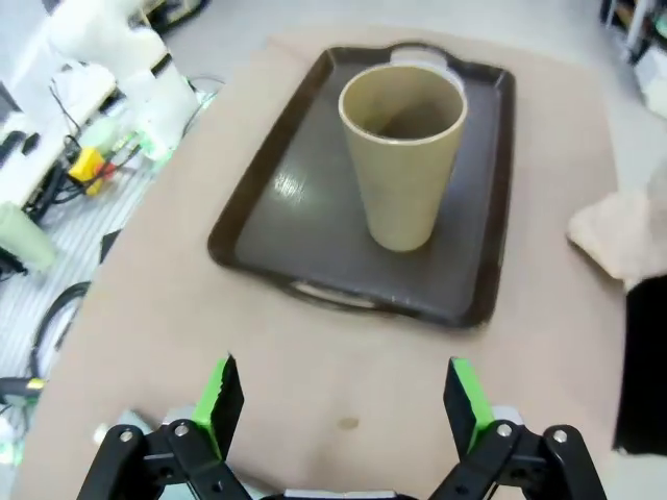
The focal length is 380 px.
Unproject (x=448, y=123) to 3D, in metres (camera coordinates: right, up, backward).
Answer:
(0.085, 0.104, -0.272)

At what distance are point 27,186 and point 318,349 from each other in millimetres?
868

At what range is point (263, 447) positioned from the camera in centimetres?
29.5

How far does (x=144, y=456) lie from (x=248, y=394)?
9.81 inches

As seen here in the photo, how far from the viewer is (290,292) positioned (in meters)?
0.36

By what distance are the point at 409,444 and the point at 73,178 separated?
792 mm

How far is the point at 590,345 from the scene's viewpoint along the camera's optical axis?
0.29 meters

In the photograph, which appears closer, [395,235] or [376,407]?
[376,407]

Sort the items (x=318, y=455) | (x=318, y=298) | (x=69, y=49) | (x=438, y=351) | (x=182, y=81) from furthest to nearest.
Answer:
(x=182, y=81) > (x=69, y=49) > (x=318, y=298) > (x=438, y=351) > (x=318, y=455)

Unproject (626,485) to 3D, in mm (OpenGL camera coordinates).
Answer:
(921, -729, -782)

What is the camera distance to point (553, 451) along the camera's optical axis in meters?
0.08

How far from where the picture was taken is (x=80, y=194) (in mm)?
713

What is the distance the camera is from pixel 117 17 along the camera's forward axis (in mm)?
435

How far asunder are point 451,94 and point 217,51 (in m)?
2.66

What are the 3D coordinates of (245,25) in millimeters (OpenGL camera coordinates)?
(-719, 1796, -2477)

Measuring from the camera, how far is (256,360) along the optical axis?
0.34 metres

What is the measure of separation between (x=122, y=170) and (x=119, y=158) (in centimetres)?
6.4

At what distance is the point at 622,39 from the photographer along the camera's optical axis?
195.3 cm

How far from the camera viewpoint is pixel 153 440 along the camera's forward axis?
0.09 metres

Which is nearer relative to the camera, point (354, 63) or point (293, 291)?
point (293, 291)

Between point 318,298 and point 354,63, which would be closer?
point 318,298

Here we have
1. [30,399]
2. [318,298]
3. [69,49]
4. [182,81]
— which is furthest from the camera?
[182,81]

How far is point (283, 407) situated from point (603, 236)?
1.158 ft
